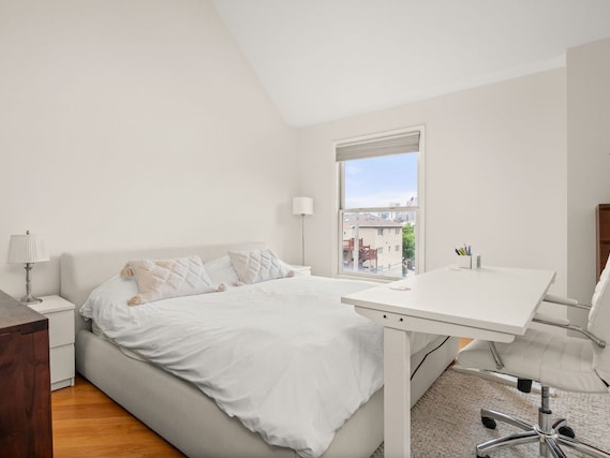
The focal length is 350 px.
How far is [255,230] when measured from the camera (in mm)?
4242

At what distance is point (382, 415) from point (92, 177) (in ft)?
9.07

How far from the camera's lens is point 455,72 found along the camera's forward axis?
3.39m

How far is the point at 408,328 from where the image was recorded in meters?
1.32

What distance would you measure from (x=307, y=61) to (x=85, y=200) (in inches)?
103

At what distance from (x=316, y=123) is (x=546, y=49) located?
2.51 metres

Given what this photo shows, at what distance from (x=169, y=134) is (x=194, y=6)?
1369mm

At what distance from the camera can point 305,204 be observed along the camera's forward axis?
14.7 feet

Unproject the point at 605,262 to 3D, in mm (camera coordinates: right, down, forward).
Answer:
(2026, 225, 2409)

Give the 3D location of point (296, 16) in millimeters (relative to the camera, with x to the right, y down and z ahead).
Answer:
(-85, -2050, 3386)

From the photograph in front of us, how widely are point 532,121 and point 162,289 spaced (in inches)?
137

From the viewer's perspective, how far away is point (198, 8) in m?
3.59

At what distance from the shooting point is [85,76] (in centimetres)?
282

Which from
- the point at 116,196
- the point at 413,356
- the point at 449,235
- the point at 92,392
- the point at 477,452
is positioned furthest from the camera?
the point at 449,235

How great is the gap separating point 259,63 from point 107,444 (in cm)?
384

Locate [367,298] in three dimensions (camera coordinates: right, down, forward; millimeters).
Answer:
(255, 287, 1449)

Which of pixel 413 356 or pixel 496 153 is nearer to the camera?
pixel 413 356

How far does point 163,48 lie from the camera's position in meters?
3.33

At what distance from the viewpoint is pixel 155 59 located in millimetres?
3277

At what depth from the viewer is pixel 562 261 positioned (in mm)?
3123

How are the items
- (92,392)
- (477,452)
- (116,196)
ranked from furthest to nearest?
(116,196)
(92,392)
(477,452)

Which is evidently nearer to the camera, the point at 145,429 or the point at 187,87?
the point at 145,429

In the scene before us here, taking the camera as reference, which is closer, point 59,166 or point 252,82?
point 59,166
